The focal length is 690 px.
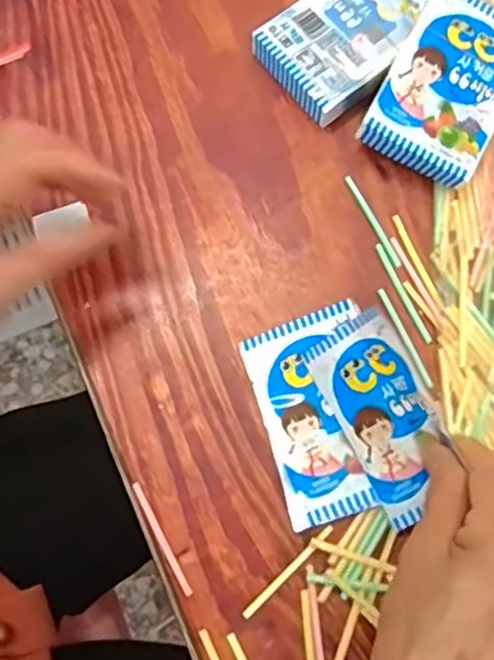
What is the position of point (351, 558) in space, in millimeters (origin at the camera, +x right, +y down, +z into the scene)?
(55, 118, 364)

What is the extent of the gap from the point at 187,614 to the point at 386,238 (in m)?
0.23

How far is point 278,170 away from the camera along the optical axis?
41.9cm

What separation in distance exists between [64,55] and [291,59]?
0.15 metres

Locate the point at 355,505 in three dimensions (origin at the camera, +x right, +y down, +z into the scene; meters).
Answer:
(0.057, 0.091, 0.364)

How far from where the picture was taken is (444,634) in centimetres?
27.5

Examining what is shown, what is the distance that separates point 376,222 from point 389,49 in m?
0.11

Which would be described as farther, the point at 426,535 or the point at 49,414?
the point at 49,414

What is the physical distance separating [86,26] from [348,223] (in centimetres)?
21.5

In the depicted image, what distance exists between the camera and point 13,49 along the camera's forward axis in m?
0.44

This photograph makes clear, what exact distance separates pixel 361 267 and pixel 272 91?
0.13 metres

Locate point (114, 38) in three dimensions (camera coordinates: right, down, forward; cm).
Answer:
(-8.6, -18.9, 44.1)

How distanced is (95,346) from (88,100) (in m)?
0.16

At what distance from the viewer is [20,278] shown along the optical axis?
319mm

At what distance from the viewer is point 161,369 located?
15.49 inches

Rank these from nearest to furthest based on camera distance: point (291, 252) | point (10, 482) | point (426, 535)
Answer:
point (426, 535)
point (291, 252)
point (10, 482)

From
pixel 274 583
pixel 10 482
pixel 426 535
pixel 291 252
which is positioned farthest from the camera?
pixel 10 482

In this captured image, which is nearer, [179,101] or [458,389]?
[458,389]

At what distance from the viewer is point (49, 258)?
0.32m

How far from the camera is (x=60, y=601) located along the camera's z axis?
505 millimetres

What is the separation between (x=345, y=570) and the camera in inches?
14.27

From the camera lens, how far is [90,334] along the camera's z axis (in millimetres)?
396

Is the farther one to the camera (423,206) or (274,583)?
(423,206)
